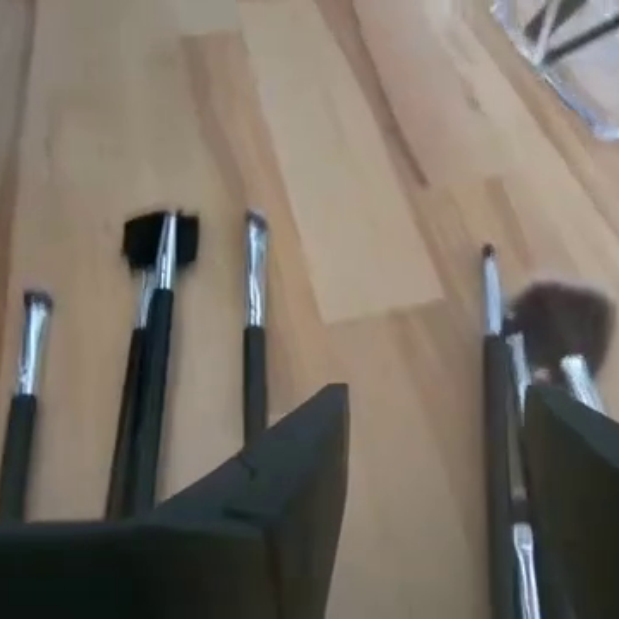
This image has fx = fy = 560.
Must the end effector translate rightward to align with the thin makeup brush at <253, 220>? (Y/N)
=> N
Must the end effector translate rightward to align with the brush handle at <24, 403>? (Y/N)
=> N
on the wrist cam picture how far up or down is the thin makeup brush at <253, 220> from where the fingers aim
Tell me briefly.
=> 1.8 centimeters up in the tool frame.
